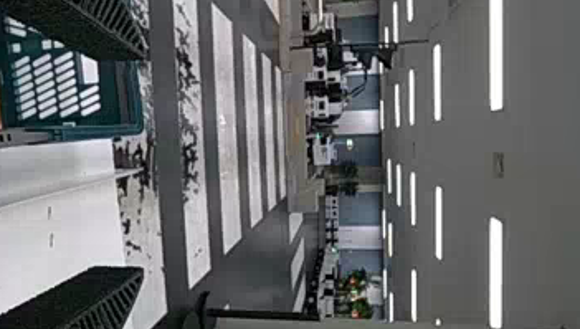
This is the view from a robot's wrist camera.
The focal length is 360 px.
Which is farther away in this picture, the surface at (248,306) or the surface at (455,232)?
The surface at (455,232)
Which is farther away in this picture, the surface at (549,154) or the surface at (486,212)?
The surface at (486,212)
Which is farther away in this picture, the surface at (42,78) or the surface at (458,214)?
The surface at (458,214)
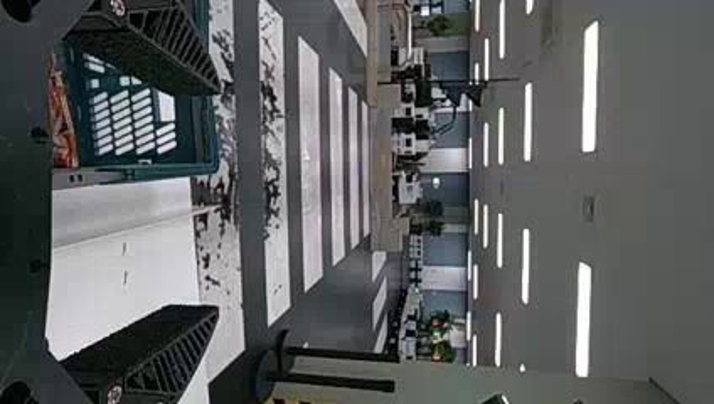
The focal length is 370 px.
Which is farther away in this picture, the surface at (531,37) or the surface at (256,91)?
The surface at (531,37)
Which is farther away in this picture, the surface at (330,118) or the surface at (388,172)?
The surface at (388,172)
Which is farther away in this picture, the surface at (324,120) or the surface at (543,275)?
The surface at (543,275)
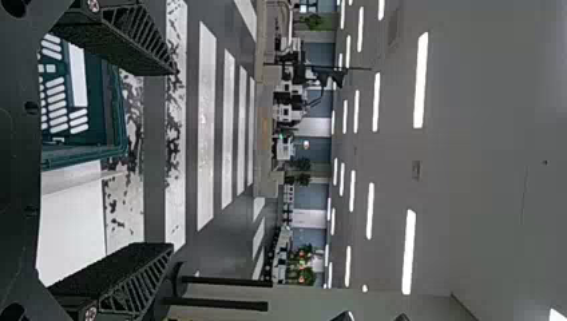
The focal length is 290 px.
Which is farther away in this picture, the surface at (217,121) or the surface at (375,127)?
The surface at (375,127)
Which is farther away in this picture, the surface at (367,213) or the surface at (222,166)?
The surface at (367,213)
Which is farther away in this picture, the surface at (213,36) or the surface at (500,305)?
The surface at (213,36)
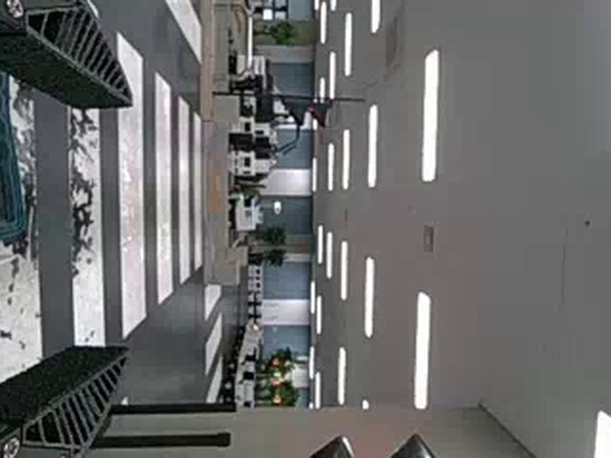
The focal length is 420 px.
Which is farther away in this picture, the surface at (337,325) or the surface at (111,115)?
The surface at (337,325)
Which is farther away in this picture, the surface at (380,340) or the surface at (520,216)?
The surface at (380,340)
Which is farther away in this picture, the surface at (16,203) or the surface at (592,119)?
The surface at (592,119)
